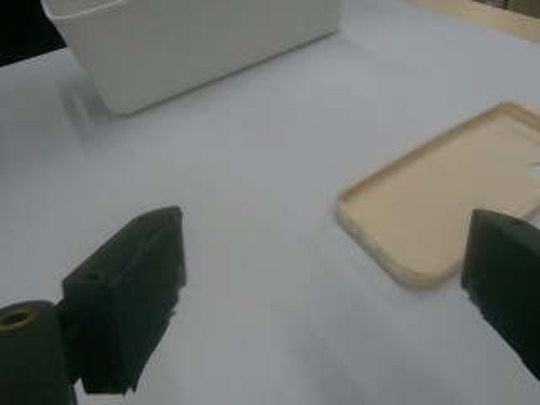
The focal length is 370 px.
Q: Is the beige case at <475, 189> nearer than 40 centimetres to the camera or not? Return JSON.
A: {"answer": true}
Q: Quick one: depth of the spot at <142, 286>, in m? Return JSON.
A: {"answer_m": 0.074}
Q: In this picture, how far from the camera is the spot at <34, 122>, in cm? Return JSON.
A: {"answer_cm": 36.2}
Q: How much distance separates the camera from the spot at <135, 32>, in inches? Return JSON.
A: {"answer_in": 11.9}
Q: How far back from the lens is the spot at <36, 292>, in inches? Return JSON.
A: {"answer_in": 9.0}
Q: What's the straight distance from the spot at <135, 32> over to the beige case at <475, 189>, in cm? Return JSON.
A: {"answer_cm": 28.3}
